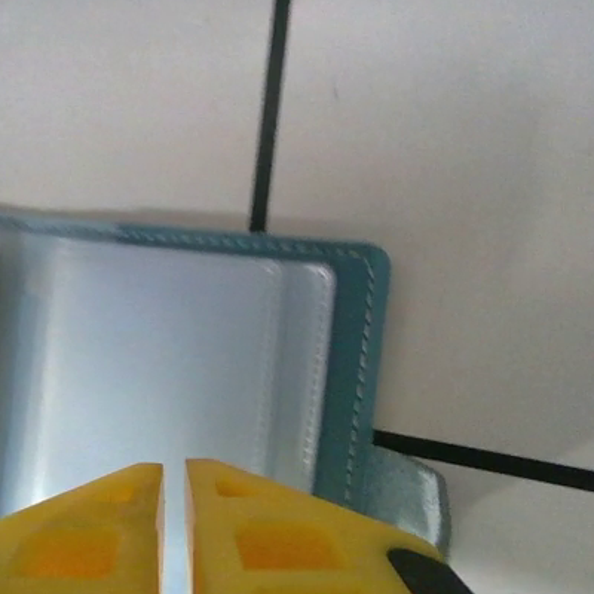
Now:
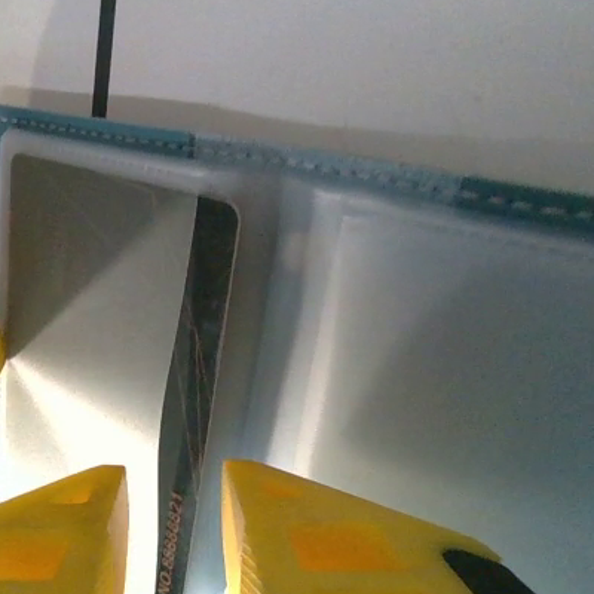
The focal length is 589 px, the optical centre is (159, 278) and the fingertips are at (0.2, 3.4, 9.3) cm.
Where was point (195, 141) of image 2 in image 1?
out of view
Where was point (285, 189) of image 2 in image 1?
[26, 241]
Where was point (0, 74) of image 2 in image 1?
out of view
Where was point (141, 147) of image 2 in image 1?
out of view
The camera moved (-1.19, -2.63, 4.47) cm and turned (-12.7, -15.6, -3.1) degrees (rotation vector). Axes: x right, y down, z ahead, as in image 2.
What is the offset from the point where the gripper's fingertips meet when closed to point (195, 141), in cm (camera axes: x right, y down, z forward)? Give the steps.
Match in image 1: out of view, so can't triangulate
Depth ≈ 10.4 cm
Right of the camera = (x - centre x) × depth / focal length = (195 - 159) × 10.4 / 589 = 0.6 cm
Down from the camera = (y - centre y) × depth / focal length = (141 - 278) × 10.4 / 589 = -2.4 cm
From the fingertips = (right, down, depth) - fingertips = (0.6, -2.4, 10.4) - (0.2, 3.4, 9.3) = (0.4, -5.8, 1.1) cm
Between the fingers? no
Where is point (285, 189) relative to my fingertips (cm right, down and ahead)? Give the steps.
Match in image 1: (26, 241)
Lens distortion: small
With the camera's turn undone = (26, 241) rotated by (12.7, 15.6, 3.1) degrees = (193, 105)
Shift in x = 193 - 285 = -92 px
Pixels from centre = 193 - 159 = 34 px
Depth = (focal length × move right - pixels from centre × move ahead) / shift = (589 × (-1.19) - 34 × 4.47) / (-92) = (-700.91 - 151.98) / (-92) = -852.89 / (-92) = 9.3 cm
Right of the camera = (x - centre x) × depth / focal length = (285 - 159) × 9.3 / 589 = 2.0 cm
Down from the camera = (y - centre y) × depth / focal length = (189 - 278) × 9.3 / 589 = -1.4 cm
From the fingertips = (right, down, depth) - fingertips = (2.0, -1.4, 9.3) - (0.2, 3.4, 9.3) = (1.8, -4.8, 0.0) cm
Between the fingers? no
